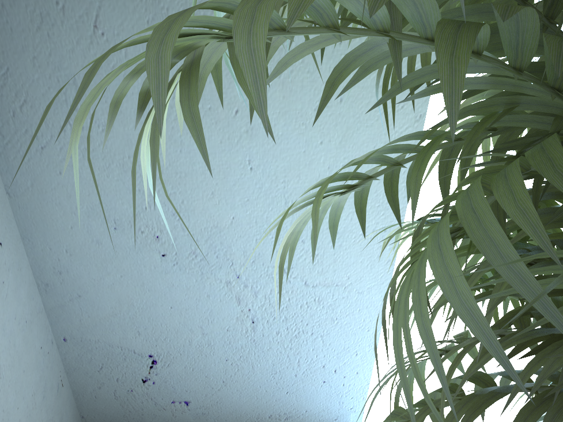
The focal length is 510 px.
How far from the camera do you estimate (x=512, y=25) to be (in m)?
0.22

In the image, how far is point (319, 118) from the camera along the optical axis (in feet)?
4.26

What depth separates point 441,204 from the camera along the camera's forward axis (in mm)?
280

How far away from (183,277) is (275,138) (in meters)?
0.56

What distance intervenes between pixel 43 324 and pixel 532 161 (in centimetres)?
173

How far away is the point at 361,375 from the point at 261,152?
1.01m

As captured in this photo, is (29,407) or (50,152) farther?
(29,407)

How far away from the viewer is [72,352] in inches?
70.4

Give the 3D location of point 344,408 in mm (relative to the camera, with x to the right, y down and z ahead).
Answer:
(248, 781, 2022)

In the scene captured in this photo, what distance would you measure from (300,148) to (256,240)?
1.08ft

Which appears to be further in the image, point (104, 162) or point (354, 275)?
point (354, 275)

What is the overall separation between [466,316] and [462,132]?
0.81ft

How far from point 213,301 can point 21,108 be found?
2.62 feet

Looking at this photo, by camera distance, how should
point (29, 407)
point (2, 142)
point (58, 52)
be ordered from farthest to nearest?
point (29, 407) → point (2, 142) → point (58, 52)

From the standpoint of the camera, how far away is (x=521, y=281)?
0.64 ft

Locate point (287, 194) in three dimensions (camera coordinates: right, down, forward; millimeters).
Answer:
(18, -45, 1431)

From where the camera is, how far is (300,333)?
176cm

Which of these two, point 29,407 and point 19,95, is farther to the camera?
point 29,407

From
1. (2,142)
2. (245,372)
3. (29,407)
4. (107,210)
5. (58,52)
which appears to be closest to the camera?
(58,52)

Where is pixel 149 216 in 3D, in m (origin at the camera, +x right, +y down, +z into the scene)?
(-0.38, 0.01, 1.46)

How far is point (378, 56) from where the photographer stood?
293 mm

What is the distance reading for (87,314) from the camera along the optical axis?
1.68 meters

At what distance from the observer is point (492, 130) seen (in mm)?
374
